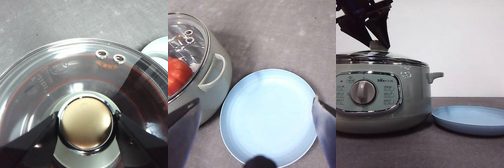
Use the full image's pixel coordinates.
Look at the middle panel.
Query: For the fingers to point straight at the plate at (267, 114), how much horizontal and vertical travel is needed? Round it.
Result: Right: 0.02m, down: 0.18m.
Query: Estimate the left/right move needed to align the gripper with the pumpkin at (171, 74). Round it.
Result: Left: 0.17m.
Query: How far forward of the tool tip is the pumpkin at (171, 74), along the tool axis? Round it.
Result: About 0.26m.
